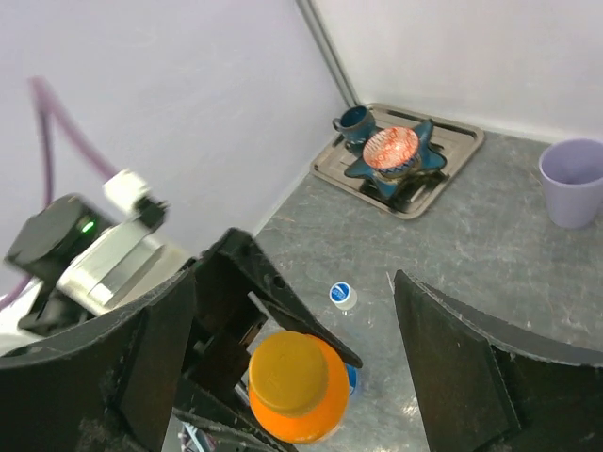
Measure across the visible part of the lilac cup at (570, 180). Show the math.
True span ≈ 14.0 cm
Opposite edges: (570, 139), (570, 228)
Span in the image = 228 − 139 = 89 px
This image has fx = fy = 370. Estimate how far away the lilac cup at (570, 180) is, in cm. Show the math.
Depth = focal length × true span / span in the image = 370 × 14.0 / 89 = 58.2 cm
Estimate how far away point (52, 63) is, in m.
0.60
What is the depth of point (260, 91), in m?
0.86
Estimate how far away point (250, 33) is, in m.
0.80
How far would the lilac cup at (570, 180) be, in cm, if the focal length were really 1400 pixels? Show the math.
Depth = focal length × true span / span in the image = 1400 × 14.0 / 89 = 220.2 cm
